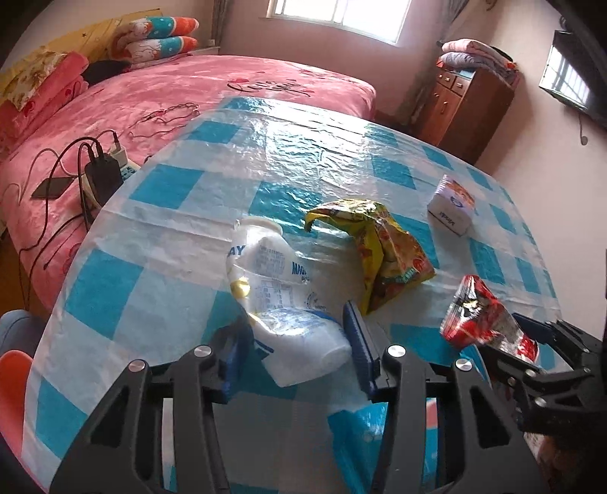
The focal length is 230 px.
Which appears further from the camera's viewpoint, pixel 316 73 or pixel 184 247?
pixel 316 73

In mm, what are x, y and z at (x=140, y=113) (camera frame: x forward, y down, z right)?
(488, -404, -478)

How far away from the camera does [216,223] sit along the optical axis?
16.6 centimetres

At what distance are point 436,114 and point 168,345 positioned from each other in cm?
196.8

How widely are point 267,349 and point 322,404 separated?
0.05m

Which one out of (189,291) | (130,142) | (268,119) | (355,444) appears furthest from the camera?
(130,142)

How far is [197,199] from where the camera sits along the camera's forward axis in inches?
6.98

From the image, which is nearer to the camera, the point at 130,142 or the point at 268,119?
the point at 268,119

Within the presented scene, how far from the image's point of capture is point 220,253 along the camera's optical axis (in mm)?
151

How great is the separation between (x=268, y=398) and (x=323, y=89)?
3.216 ft

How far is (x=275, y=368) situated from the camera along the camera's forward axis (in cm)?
9.0

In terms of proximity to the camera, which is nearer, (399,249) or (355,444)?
(355,444)

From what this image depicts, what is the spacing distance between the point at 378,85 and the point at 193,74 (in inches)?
75.35

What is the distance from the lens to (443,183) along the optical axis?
22.9 cm

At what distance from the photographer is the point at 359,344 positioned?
0.09 metres

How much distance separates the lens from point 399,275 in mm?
131

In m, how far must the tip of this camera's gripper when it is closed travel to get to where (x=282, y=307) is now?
0.03

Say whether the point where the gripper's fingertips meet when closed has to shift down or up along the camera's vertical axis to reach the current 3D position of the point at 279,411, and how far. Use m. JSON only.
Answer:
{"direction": "down", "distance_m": 0.050}

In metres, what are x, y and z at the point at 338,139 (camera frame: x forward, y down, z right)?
(0.286, -0.145, 0.051)

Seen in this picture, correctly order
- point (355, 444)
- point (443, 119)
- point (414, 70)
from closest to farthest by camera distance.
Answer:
point (355, 444) → point (443, 119) → point (414, 70)

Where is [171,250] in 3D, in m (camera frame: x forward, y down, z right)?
(0.144, 0.002, -0.089)

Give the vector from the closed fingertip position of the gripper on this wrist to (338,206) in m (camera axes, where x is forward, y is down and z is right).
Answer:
(0.019, -0.062, 0.026)

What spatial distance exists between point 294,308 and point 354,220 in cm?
6.9

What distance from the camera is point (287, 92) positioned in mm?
646

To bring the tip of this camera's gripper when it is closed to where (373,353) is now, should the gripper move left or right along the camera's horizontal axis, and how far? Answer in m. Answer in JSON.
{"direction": "right", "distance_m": 0.027}

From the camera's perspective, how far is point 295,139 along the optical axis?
10.43 inches

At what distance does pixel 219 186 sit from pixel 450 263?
223 millimetres
